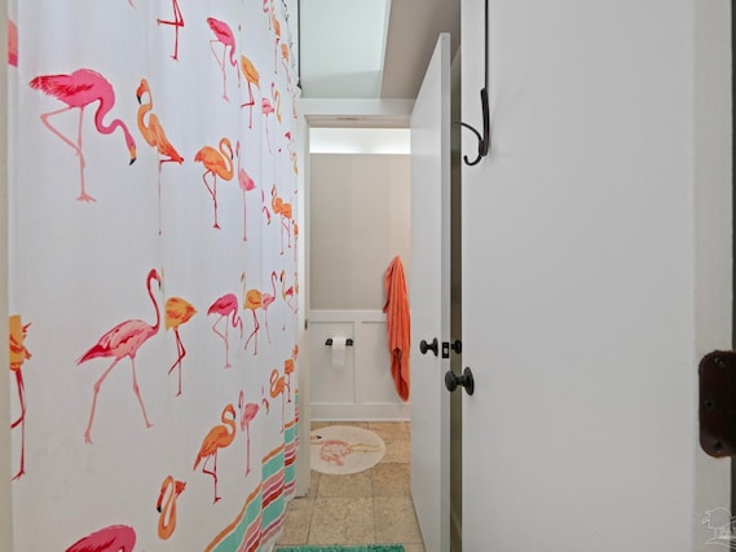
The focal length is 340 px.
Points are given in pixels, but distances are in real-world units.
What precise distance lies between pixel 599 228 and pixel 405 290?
223 cm

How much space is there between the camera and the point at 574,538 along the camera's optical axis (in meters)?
0.45

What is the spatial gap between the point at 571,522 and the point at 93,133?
874 mm

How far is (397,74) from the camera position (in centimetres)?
159

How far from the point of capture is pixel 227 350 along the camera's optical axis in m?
0.86

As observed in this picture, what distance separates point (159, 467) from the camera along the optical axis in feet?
1.98

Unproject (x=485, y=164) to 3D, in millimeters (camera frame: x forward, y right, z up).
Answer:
(752, 261, 247)

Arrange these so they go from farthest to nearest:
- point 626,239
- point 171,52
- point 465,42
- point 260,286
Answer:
point 260,286 > point 465,42 > point 171,52 > point 626,239

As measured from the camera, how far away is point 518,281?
0.61m

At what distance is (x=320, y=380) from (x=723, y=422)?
2.53m

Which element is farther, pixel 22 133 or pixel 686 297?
pixel 22 133

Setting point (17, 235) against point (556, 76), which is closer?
point (17, 235)

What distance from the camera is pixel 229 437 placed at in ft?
2.83

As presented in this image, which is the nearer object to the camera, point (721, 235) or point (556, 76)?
point (721, 235)

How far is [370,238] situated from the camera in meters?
2.68

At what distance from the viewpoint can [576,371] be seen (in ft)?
1.51

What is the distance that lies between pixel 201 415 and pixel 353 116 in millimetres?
1624

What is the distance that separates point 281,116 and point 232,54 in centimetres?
47

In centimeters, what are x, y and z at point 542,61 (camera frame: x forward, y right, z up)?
(52, 27, 33)

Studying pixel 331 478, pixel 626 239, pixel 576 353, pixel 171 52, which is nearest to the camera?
pixel 626 239

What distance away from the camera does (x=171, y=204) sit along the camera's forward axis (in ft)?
2.16

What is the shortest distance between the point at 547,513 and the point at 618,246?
0.41 meters

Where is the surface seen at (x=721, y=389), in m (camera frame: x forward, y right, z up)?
(0.29, 0.30, -0.10)
